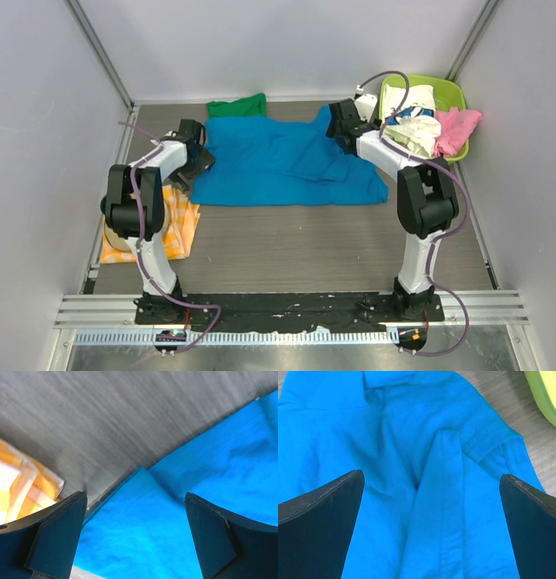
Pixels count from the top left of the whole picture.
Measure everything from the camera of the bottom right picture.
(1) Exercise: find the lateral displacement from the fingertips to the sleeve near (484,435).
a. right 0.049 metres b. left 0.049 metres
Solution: a
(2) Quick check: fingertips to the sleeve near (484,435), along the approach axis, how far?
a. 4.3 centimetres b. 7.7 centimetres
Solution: b
